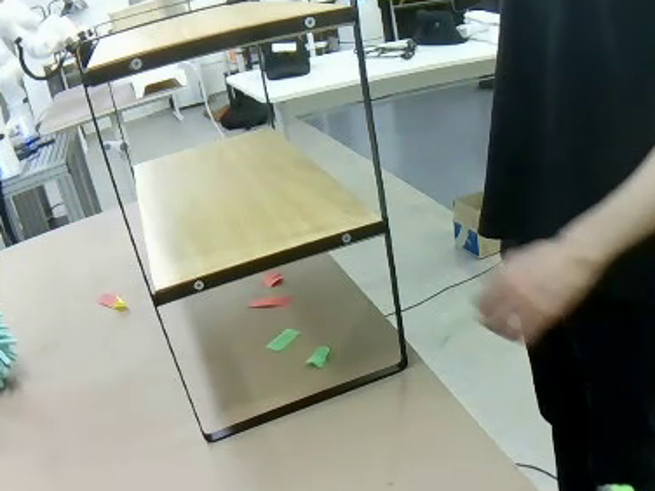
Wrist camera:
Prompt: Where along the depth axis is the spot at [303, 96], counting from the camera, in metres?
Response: I'd estimate 1.93 metres.

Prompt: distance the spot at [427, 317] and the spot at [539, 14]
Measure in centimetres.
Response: Roughly 168 centimetres.

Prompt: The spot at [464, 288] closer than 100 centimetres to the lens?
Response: nope

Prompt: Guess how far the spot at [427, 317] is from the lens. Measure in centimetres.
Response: The spot at [427, 317] sits about 223 centimetres away.

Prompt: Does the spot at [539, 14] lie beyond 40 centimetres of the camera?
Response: yep

